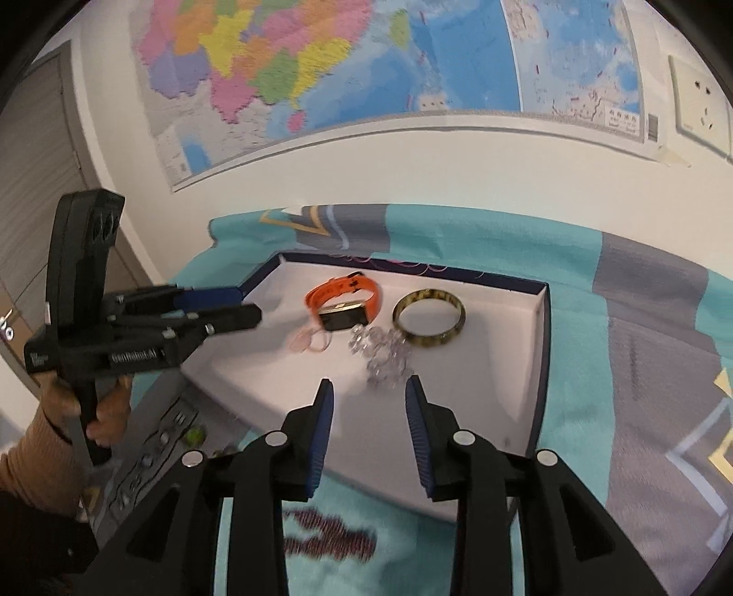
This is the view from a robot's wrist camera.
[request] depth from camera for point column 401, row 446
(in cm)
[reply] Looks like 16.2 centimetres.
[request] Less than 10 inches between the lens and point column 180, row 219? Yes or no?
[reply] No.
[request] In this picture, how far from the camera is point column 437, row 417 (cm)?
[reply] Roughly 8.9 centimetres from the viewpoint.
